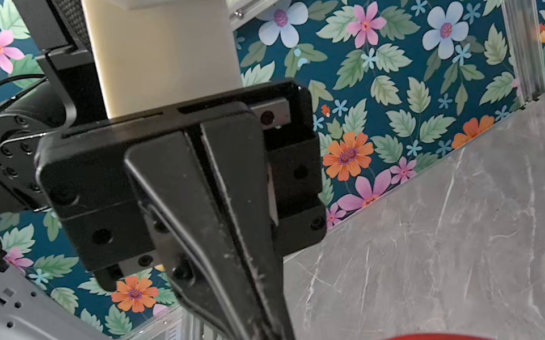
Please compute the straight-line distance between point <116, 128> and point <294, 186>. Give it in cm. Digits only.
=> 7.4
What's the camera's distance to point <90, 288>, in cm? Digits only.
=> 78.3
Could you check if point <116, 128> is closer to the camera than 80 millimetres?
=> Nope.
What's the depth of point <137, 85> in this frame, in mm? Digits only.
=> 142
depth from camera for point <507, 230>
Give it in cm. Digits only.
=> 50.5
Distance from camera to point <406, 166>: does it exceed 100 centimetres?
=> Nope.
